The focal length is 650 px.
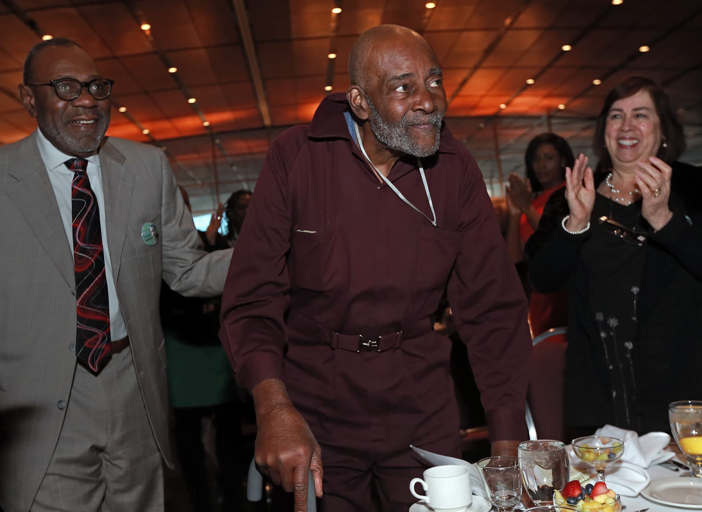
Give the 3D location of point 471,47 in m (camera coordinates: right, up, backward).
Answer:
(1.61, 2.78, -8.74)

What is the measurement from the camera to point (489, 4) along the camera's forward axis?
7.67 m

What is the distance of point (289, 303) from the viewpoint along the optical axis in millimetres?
1689

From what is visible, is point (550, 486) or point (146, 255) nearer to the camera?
point (550, 486)

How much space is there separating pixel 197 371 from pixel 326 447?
1.93 metres

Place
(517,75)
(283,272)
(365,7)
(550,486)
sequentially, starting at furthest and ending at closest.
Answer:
(517,75)
(365,7)
(283,272)
(550,486)

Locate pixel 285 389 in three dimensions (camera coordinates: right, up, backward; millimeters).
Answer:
(-132, -267, -1311)

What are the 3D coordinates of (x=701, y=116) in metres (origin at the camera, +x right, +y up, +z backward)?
(6.36, 2.54, -11.88)

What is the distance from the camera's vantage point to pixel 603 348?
2.08 meters

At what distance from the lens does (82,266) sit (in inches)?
77.3

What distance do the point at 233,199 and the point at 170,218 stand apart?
1.88 m

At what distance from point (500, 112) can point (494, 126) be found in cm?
38

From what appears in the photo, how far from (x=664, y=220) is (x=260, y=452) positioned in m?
1.48

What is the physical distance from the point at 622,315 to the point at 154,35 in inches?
263

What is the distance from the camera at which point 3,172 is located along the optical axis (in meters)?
1.97

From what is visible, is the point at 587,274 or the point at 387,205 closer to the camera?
the point at 387,205

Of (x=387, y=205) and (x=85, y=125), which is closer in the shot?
(x=387, y=205)

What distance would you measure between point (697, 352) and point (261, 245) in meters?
1.35

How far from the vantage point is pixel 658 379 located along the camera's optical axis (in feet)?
6.51

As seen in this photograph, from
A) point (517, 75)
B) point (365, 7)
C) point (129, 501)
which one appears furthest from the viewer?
point (517, 75)

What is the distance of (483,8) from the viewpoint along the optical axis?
7715 mm

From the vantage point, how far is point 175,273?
2.25 meters

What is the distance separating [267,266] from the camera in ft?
5.03
